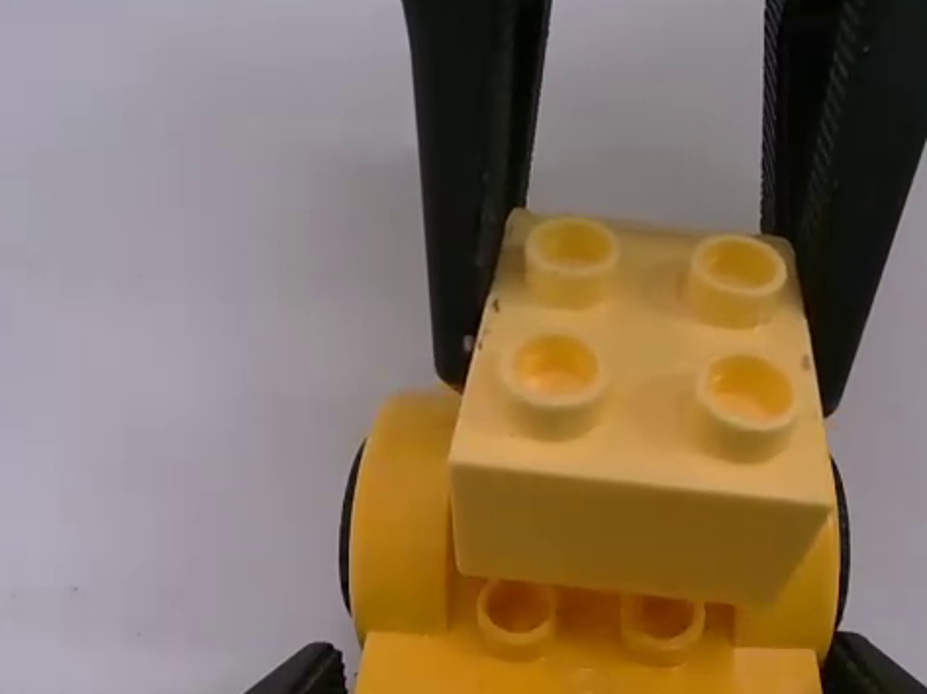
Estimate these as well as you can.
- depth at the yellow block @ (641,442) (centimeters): 6.8
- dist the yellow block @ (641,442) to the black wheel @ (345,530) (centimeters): 4.3
